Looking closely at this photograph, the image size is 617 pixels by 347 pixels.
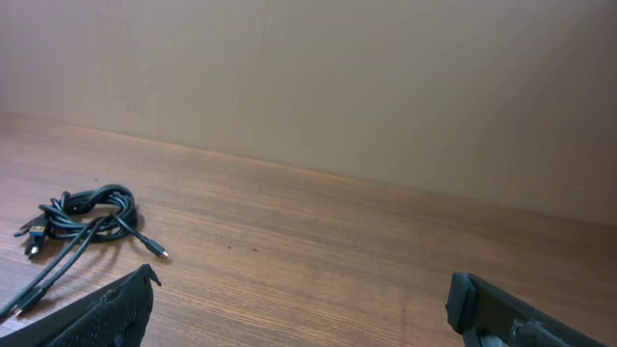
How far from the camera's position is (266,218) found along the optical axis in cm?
46.4

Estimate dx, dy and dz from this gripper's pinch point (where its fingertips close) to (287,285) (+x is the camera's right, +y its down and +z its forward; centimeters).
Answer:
(-1.9, 9.1, 25.1)

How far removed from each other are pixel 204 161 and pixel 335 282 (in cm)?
37.9

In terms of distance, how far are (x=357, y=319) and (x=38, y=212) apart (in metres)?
0.430

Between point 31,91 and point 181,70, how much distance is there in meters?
0.397

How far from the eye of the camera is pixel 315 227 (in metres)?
0.454

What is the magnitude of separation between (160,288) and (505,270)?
16.78 inches

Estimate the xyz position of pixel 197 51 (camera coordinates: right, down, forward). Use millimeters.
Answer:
(-210, -234, 603)

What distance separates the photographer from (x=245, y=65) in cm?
59.3

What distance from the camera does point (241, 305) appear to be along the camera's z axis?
316 mm

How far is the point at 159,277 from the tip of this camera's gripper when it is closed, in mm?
298

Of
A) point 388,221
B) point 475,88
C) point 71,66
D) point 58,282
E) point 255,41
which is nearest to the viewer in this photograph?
point 58,282

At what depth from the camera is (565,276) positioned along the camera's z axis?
416 mm

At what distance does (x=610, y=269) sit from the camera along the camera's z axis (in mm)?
440

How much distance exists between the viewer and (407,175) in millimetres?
609

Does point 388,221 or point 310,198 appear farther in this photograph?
point 310,198

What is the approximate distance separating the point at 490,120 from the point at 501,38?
0.132 meters

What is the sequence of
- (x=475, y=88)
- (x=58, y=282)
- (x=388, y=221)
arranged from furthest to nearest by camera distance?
1. (x=475, y=88)
2. (x=388, y=221)
3. (x=58, y=282)

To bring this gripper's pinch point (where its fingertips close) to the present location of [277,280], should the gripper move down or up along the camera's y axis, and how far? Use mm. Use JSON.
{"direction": "down", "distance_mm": 87}

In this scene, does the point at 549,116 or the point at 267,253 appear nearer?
the point at 267,253

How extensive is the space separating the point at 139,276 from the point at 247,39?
563 mm

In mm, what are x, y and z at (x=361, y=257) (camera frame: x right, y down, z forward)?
(72, 110, 404)

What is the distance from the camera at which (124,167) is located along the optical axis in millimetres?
557

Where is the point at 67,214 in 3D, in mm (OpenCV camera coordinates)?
(-304, 53, 395)

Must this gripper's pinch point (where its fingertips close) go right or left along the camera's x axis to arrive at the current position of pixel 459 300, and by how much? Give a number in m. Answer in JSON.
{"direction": "right", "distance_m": 0.046}

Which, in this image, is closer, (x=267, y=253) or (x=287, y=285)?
(x=287, y=285)

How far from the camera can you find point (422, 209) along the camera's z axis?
539 mm
